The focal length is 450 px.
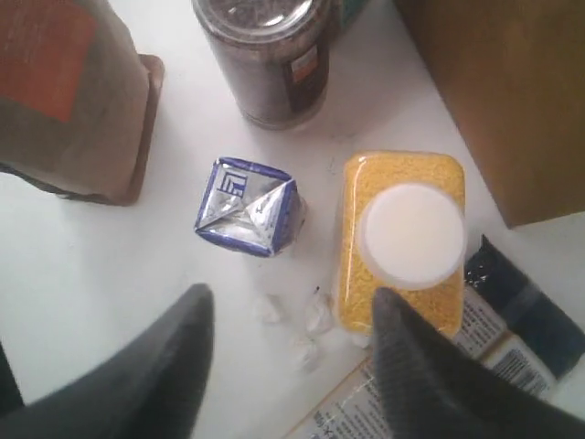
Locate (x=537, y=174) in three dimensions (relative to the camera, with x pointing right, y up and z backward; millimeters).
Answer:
(137, 14, -253)

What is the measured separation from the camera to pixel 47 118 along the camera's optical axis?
24.3 centimetres

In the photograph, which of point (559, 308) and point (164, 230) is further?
point (164, 230)

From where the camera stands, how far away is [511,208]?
30.3 cm

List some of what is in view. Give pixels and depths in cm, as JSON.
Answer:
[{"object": "small blue-white carton", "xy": [246, 206], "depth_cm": 23.2}, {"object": "yellow white-capped bottle", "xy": [402, 243], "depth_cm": 16.4}, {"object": "smaller dark-filled jar", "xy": [264, 56], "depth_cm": 23.5}]

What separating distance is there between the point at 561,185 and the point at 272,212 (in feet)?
0.491

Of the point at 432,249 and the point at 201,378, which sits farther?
the point at 432,249

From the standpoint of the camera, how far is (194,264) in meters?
0.331

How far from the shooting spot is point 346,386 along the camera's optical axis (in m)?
0.295

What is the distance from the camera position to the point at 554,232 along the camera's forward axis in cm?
31.8

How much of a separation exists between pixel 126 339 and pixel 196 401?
0.801ft

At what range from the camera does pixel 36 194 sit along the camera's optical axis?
35.0 cm

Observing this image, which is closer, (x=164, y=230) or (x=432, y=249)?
(x=432, y=249)

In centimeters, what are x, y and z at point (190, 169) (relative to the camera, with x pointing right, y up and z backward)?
(-7.7, 2.3, -34.5)

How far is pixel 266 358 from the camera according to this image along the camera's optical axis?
1.030 feet

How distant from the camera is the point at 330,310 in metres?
0.319

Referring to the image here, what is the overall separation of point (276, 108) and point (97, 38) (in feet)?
0.378

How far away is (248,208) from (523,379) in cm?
20.1
